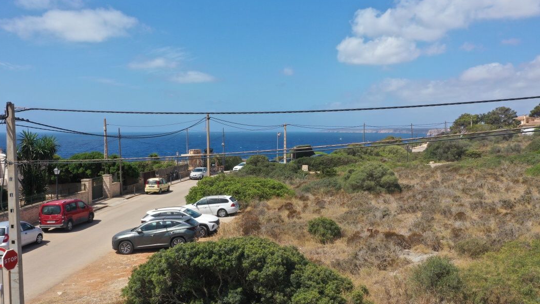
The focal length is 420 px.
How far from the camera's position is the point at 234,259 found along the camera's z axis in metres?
9.27

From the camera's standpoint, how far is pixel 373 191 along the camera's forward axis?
29.8m

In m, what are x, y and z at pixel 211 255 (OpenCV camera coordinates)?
(-1.34, 2.35, 9.50)

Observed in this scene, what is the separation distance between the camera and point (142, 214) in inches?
1088

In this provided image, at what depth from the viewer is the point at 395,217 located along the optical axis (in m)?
20.5

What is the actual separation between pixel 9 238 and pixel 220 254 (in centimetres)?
570

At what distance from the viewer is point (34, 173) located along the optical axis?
27848 millimetres

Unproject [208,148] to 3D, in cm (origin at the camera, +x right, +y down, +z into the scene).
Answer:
(-491, -24, 3353)

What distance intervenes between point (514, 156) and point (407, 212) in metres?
26.1

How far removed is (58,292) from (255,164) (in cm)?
3455

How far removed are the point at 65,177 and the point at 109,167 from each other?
3.69 m

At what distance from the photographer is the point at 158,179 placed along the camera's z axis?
38599 mm

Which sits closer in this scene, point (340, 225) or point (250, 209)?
point (340, 225)

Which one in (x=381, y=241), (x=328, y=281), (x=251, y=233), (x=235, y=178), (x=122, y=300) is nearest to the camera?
(x=328, y=281)

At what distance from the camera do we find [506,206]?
21.1 m

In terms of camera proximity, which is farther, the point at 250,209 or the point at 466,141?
the point at 466,141

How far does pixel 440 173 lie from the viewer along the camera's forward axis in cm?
3695

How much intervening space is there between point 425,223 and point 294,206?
8837 mm

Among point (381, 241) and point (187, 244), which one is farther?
point (381, 241)

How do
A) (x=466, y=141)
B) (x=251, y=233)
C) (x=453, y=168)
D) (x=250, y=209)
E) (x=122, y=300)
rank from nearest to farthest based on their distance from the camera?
(x=122, y=300) < (x=251, y=233) < (x=250, y=209) < (x=453, y=168) < (x=466, y=141)

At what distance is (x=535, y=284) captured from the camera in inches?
399

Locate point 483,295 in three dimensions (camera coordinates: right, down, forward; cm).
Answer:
(507, 341, 999)

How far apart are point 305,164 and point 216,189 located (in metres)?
24.7
